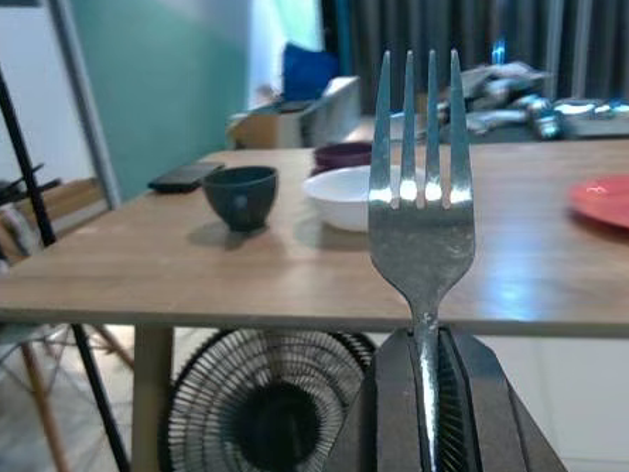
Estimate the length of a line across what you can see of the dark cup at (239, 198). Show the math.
Physical span ≈ 8.0 cm
Edge pixels: (207, 198), (274, 198)
Span in the image = 274 − 207 = 67 px
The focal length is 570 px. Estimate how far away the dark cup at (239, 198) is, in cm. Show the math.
Distance from the camera = focal length × physical span / span in the image = 570 × 8.0 / 67 = 68.1 cm
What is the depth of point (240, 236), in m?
0.688
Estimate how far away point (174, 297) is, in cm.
54.5
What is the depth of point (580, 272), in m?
0.516
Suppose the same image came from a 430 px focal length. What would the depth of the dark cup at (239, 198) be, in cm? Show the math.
Distance from the camera = focal length × physical span / span in the image = 430 × 8.0 / 67 = 51.3 cm
